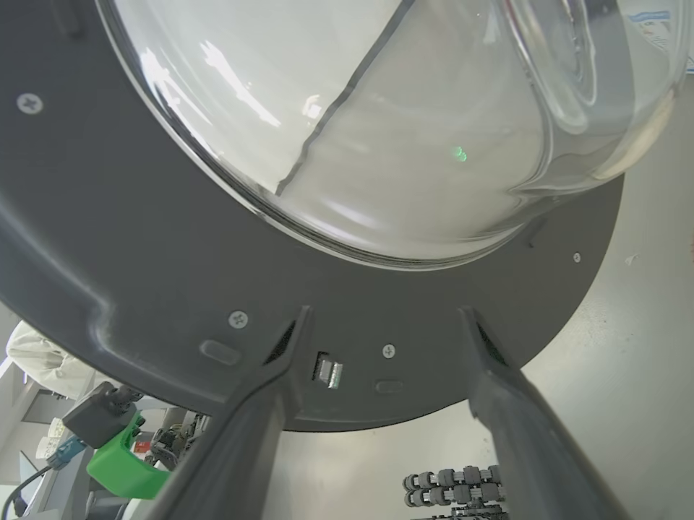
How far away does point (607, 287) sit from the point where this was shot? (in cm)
48.8 centimeters.
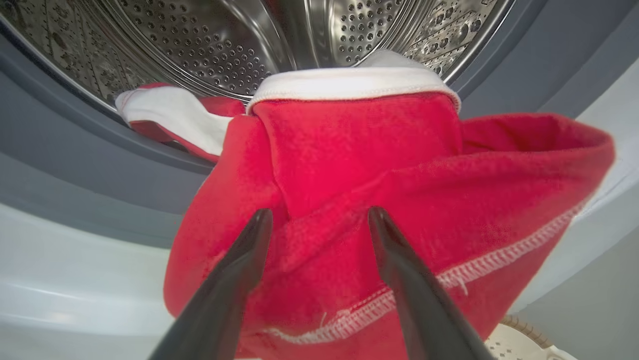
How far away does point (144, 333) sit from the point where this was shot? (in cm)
17.3 centimeters.
